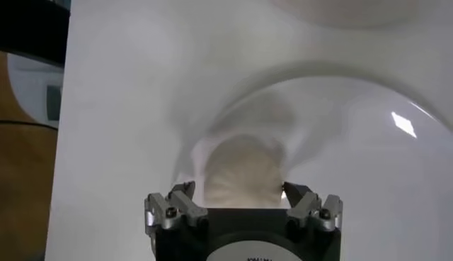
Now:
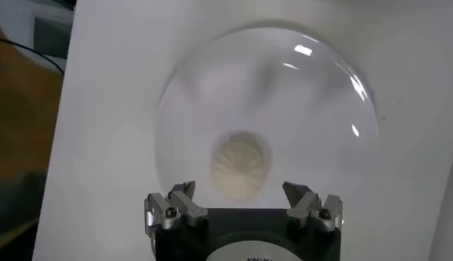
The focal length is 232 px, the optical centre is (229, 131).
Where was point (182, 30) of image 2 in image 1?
[190, 94]
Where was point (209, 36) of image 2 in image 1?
[225, 95]
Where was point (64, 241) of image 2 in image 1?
out of view
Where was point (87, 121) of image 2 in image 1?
[85, 224]
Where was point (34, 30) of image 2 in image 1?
[47, 99]
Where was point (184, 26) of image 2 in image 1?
[191, 88]
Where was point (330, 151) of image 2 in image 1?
[415, 227]
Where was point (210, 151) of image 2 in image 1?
hidden
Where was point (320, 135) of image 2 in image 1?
[397, 206]
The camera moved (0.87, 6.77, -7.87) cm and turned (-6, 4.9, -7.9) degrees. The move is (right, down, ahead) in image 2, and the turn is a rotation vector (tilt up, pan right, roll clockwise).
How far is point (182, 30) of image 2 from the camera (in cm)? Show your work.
In image 1: (190, 94)
Lens distortion: small
Corrected for the turn = (190, 94) rotated by (6, -4.9, 7.9) degrees = (176, 61)
Disparity in y = 61 − 30 = 31 px
Pixels from centre = 61 − 131 = -70 px
Depth = (focal length × move down − pixels from centre × move ahead) / disparity = (232 × 6.77 − (-70) × (-7.87)) / 31 = (1570.64 − 550.9) / 31 = 1019.74 / 31 = 32.9 cm
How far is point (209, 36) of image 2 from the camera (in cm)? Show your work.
In image 1: (225, 95)
Lens distortion: small
Corrected for the turn = (225, 95) rotated by (6, -4.9, 7.9) degrees = (212, 68)
Disparity in y = 68 − 36 = 32 px
Pixels from centre = 68 − 131 = -63 px
Depth = (focal length × move down − pixels from centre × move ahead) / disparity = (232 × 6.77 − (-63) × (-7.87)) / 32 = (1570.64 − 495.81) / 32 = 1074.83 / 32 = 33.6 cm
